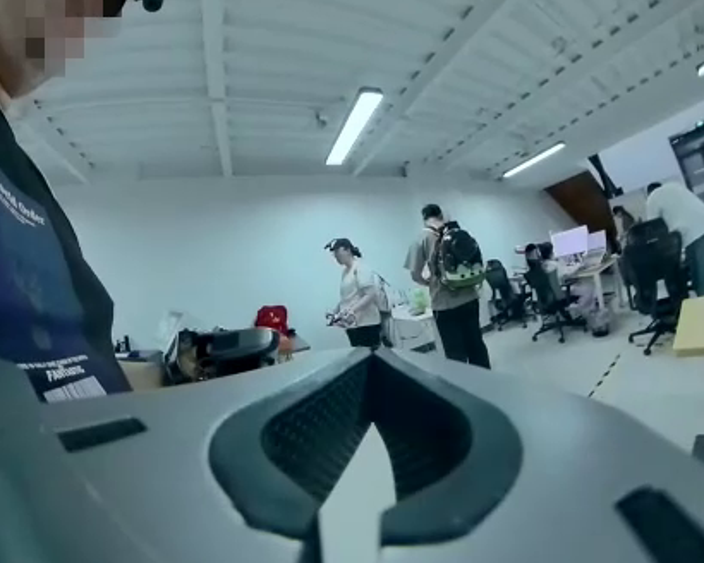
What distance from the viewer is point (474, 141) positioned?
3099mm

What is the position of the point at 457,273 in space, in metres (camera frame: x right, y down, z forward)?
(0.692, -0.035, 1.635)

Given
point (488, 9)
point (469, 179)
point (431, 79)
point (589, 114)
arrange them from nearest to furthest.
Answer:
point (488, 9) < point (431, 79) < point (589, 114) < point (469, 179)

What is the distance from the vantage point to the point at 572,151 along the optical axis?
334.3 cm

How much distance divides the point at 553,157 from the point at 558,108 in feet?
5.30

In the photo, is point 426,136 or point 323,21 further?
point 426,136

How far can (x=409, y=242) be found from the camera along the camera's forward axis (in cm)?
372.8

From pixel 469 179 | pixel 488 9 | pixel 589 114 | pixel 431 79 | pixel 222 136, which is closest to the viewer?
pixel 488 9

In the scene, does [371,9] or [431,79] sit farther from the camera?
[431,79]

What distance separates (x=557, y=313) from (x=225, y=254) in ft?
13.56

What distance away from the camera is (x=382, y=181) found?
370.3 cm

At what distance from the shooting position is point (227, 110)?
1.98 m

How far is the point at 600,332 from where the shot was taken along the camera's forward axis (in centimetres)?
222.4

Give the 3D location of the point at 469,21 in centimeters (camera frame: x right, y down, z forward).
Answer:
(83.1, -181.4, 115.6)

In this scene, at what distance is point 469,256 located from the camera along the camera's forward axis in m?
1.62

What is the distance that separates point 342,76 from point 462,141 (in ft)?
7.64

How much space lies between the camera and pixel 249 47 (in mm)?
1331

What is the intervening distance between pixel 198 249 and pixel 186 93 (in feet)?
5.69

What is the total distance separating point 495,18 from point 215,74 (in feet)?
6.62

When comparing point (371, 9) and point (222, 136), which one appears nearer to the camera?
point (371, 9)

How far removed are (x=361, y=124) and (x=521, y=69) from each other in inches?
70.81

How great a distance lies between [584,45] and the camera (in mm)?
1258

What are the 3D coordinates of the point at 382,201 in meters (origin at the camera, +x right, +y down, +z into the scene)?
(0.439, -1.166, 3.661)
